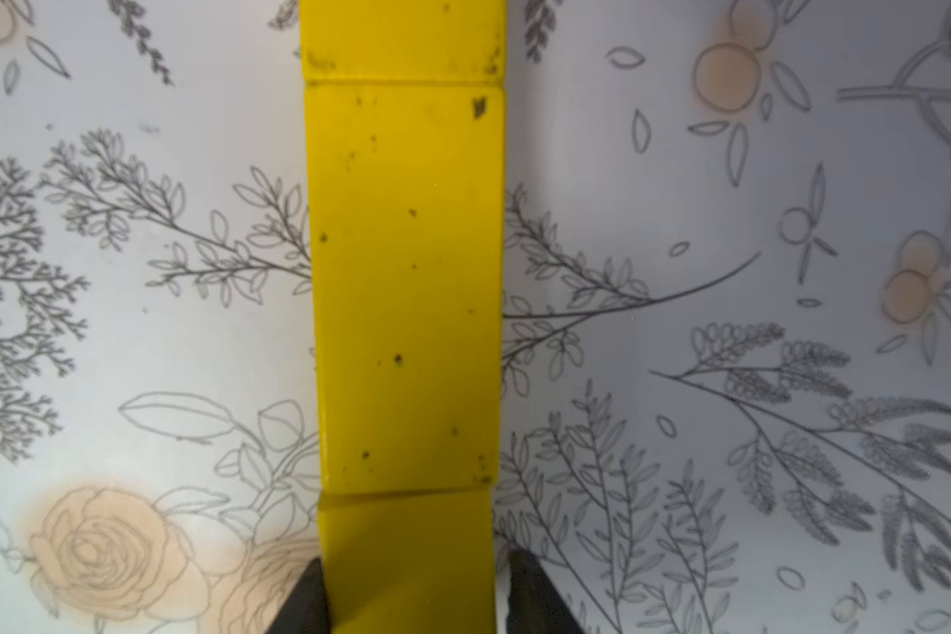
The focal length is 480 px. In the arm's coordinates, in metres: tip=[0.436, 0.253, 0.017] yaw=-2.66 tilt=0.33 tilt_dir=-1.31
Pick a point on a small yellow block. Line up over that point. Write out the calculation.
Small yellow block: pixel (407, 552)
Where the gripper would land: (419, 581)
Offset right in the picture ≈ -0.003 m
Offset up in the picture ≈ 0.014 m
Picture right, in the arm's axes = (cos(yaw), sin(yaw)) = (cos(-2.66), sin(-2.66)) = (-0.886, -0.463)
Picture up, in the arm's axes = (-sin(yaw), cos(yaw)) = (0.463, -0.886)
Move = offset right × picture right + offset up × picture up = -0.003 × (-0.886, -0.463) + 0.014 × (0.463, -0.886) = (0.009, -0.011) m
New position = tip + move = (0.436, 0.253) + (0.009, -0.011) = (0.445, 0.242) m
Length of the move = √(0.009² + (-0.011)²) = 0.014 m
Lined up before the move (within 0.02 m)? 0.014 < 0.02, so yes
